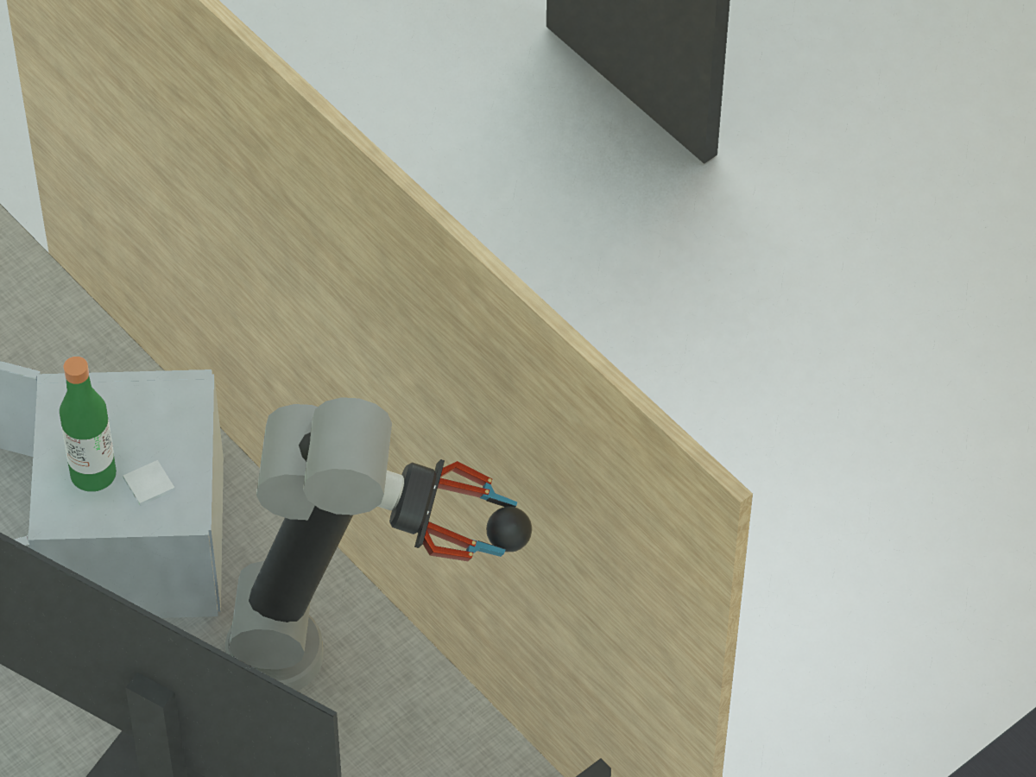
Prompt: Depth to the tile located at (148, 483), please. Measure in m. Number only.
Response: 4.39

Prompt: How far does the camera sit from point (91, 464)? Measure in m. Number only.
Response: 4.34

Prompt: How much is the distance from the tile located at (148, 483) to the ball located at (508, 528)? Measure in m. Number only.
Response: 0.52

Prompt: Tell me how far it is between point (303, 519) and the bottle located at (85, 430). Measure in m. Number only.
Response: 0.33

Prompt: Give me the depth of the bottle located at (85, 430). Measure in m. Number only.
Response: 4.28

